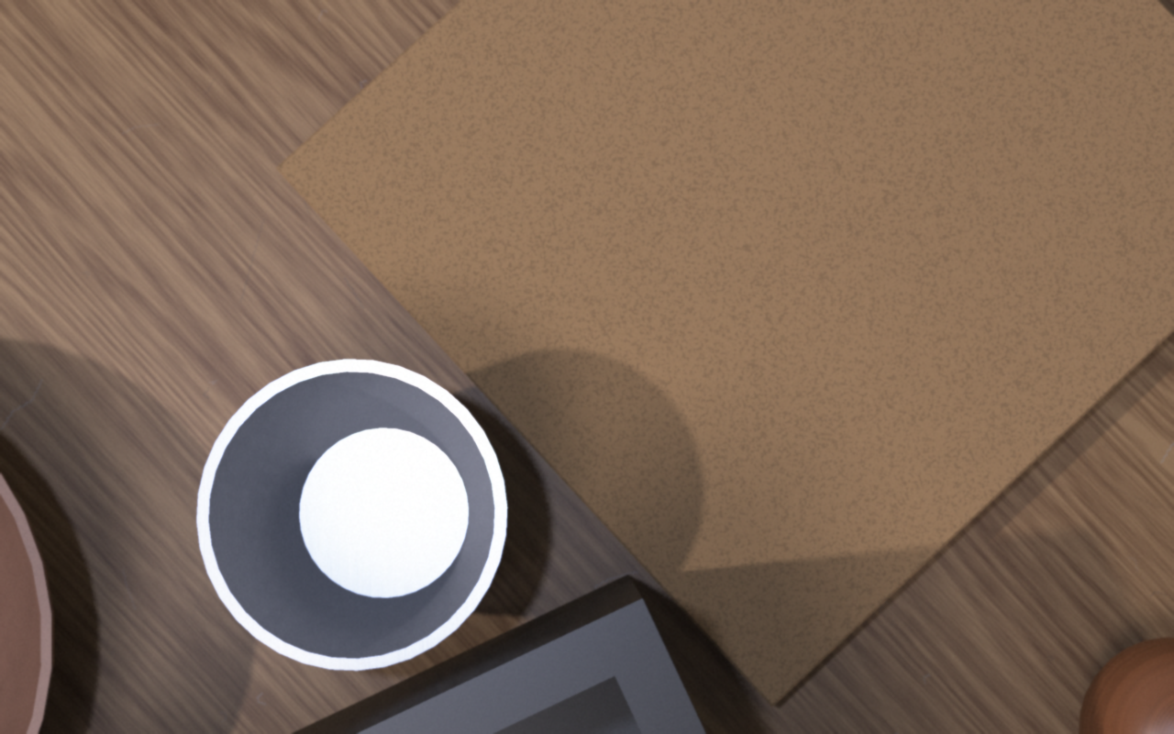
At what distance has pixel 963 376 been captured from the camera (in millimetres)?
641

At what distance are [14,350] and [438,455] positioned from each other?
140 millimetres

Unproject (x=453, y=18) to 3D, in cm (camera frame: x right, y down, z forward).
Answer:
(-4.2, -10.9, 64.8)

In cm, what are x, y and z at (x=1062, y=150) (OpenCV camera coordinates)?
(14.8, -6.7, 64.6)

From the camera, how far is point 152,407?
66.3 centimetres

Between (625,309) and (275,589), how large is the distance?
137 mm

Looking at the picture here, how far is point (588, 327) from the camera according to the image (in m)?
0.642

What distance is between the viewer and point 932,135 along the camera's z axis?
0.646m

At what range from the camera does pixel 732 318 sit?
0.642 metres

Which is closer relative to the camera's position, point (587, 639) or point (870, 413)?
point (587, 639)

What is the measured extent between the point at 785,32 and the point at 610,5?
0.055m

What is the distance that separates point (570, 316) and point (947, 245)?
11.9 cm

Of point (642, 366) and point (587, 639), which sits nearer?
point (587, 639)

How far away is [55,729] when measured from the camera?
65.7cm

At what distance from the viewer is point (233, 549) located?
0.584 metres

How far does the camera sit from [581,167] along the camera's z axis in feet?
2.117

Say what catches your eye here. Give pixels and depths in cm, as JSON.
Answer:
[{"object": "cup", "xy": [351, 515], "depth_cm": 65.7}]
